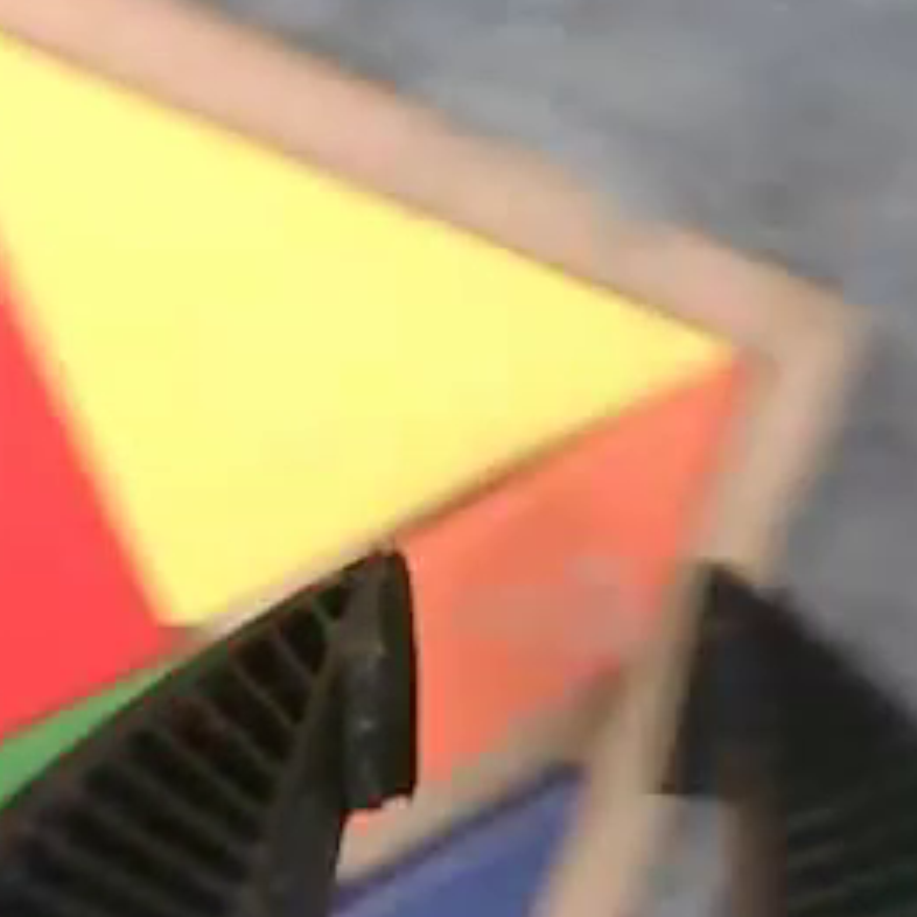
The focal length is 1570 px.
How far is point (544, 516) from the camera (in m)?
0.18
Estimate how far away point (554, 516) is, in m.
0.18
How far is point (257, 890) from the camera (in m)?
0.10
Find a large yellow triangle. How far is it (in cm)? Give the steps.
Pixel: (285, 358)
Opposite edges: (143, 564), (311, 168)
Size in the image = sqrt((311 - 143)^2 + (564 - 168)^2) = 430 px
Actual size ≈ 4.6 cm
Depth = focal length * actual size / size in the image = 1570 * 4.6 / 430 = 16.8 cm
